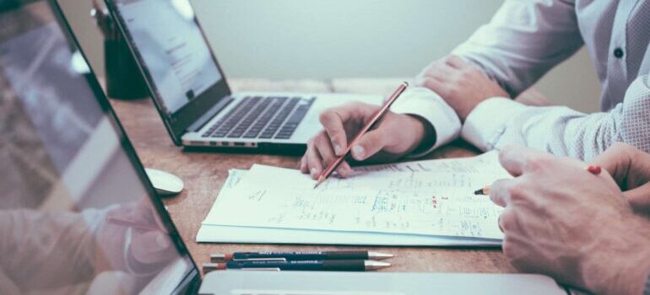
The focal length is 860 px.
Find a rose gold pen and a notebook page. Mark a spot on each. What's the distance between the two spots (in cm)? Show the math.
Rose gold pen: at (362, 132), depth ~ 87.1 cm
Notebook page: at (365, 201), depth ~ 78.2 cm
Difference across the image ~ 6.5 cm
Depth difference = 87.1 - 78.2 = 8.9 cm
Straight-line distance = sqrt(difference across the image**2 + depth difference**2) = sqrt(6.5**2 + 8.9**2) = 11.0 cm
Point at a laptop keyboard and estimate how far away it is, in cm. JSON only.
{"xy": [262, 118], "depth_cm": 103.4}
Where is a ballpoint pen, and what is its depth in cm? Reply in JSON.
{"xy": [301, 256], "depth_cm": 68.9}
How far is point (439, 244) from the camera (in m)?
0.72
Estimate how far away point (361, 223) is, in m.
0.74
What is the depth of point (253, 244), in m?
0.72
